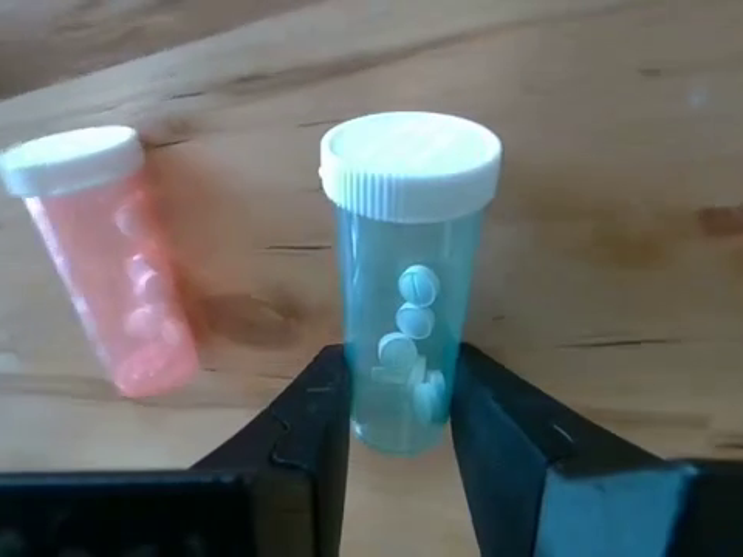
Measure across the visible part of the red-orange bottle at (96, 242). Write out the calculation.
True size ≈ 6.8 cm
Edges: (60, 133), (147, 394)
Size in pixels = sqrt((147 - 60)^2 + (394 - 133)^2) = 275 px
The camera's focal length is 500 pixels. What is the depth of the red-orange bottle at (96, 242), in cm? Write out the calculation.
Depth = focal length * true size / size in pixels = 500 * 6.8 / 275 = 12.4 cm
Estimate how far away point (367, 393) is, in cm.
9.4
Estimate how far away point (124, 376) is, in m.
0.131
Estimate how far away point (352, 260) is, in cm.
8.2
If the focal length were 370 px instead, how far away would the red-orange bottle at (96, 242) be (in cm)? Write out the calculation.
Depth = focal length * true size / size in pixels = 370 * 6.8 / 275 = 9.1 cm
